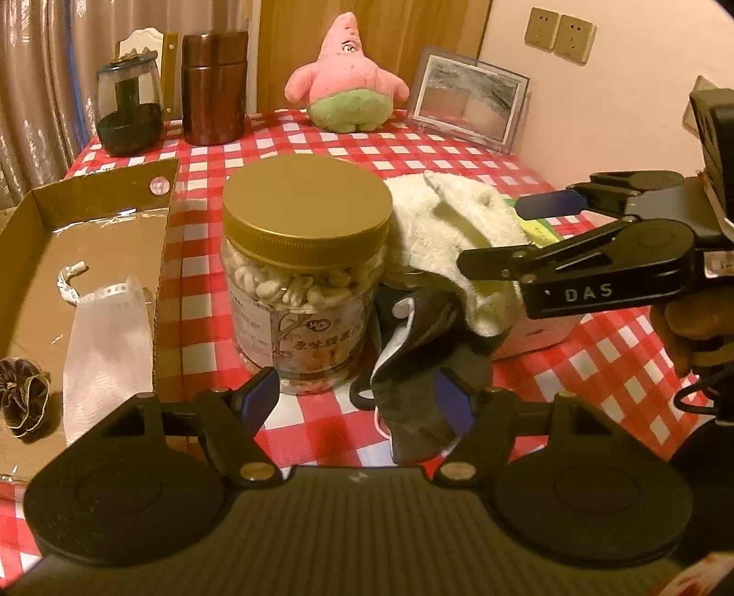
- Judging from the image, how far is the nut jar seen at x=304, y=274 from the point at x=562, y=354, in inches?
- 10 inches
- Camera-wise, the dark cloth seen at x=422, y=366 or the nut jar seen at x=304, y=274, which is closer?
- the nut jar
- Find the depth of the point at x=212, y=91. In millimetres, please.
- 429 millimetres
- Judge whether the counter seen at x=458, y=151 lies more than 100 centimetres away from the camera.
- no
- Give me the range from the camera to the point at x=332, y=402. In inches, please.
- 9 inches
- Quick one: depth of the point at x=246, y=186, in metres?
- 0.17 metres
